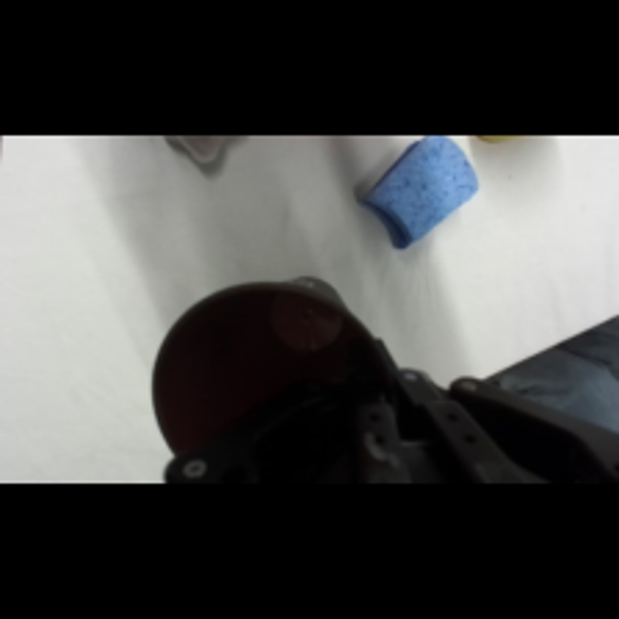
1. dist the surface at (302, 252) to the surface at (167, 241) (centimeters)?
11.5 cm
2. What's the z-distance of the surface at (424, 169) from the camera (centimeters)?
25.6 cm
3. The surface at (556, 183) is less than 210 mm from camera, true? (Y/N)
N
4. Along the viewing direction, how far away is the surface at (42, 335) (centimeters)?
28.5 cm
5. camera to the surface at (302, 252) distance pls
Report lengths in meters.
0.296 m
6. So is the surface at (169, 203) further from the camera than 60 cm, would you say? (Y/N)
N
